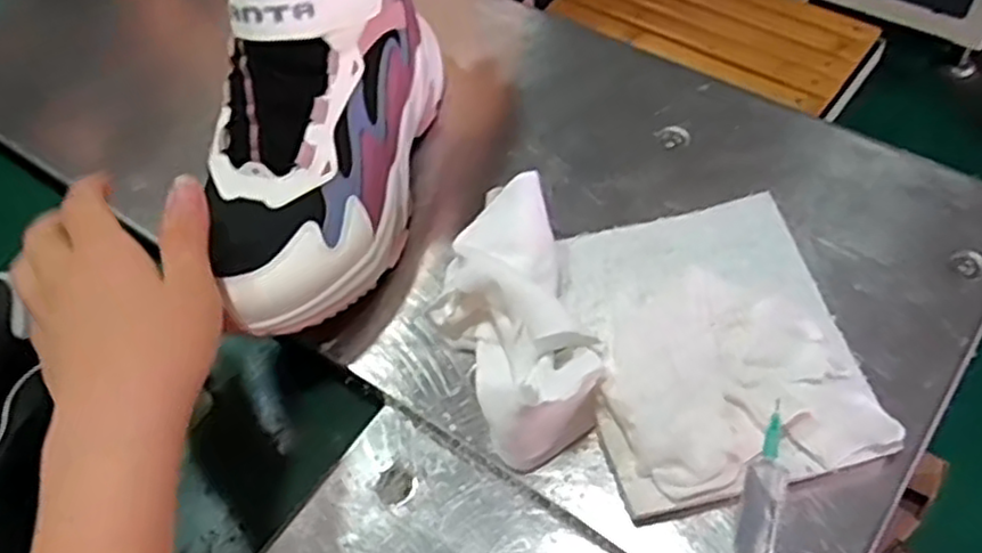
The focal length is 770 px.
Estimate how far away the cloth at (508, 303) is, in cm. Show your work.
Edge pixels: (485, 199), (575, 441)
Actual size ≈ 13.1 cm
Size in pixels = √((575 - 485)² + (441 - 199)²) = 258 px
Depth = focal length · actual size / size in pixels = 770 · 13.1 / 258 = 39.1 cm
